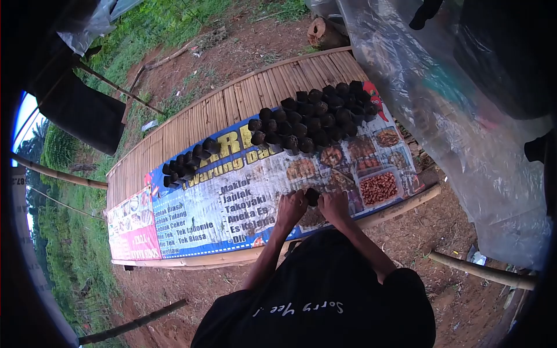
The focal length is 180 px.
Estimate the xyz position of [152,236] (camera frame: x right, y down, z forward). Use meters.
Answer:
(-0.824, 0.380, 0.832)

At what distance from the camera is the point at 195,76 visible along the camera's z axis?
2.478 m

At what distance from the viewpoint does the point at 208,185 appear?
78.4cm

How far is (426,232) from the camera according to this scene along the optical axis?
116.2cm

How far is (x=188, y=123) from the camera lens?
906 millimetres

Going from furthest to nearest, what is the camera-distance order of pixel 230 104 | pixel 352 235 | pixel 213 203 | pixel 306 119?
pixel 230 104
pixel 213 203
pixel 306 119
pixel 352 235

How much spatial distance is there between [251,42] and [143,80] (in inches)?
170.43

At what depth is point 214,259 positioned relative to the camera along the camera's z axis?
72.3 centimetres

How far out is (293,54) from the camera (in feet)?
6.392

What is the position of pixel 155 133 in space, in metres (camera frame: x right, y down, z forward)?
(-0.921, -0.296, 0.992)

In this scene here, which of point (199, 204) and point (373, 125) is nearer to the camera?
point (373, 125)

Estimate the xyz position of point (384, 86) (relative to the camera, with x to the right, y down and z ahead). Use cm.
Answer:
(55.2, -50.0, 79.4)

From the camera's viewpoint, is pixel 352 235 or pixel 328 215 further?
pixel 328 215

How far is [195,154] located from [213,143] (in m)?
0.104

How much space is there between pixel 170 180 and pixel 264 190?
1.655 feet

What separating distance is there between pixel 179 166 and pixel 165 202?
267mm

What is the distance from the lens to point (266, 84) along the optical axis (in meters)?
0.822

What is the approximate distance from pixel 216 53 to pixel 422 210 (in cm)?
378.4

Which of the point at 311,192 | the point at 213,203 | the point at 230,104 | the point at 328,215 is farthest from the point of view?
the point at 230,104

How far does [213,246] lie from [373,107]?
92.7 cm

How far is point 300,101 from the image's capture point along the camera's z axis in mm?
684

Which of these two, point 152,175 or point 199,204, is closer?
point 199,204

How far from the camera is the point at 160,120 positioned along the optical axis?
7.707 feet
